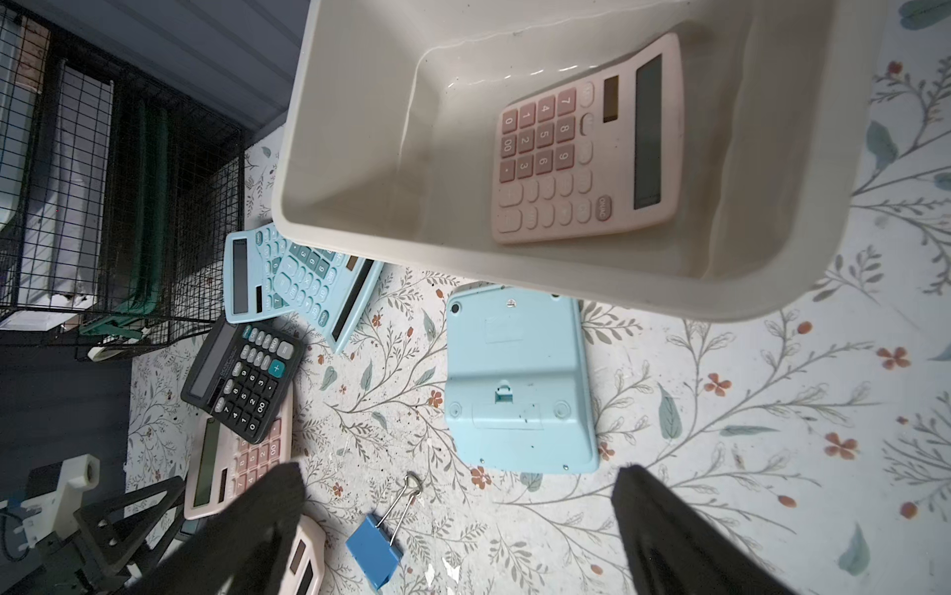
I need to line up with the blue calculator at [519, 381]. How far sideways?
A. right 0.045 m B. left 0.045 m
A
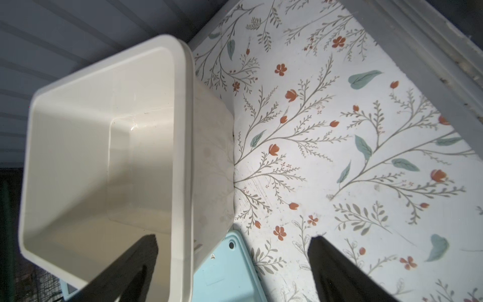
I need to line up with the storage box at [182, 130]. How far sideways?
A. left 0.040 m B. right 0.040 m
A
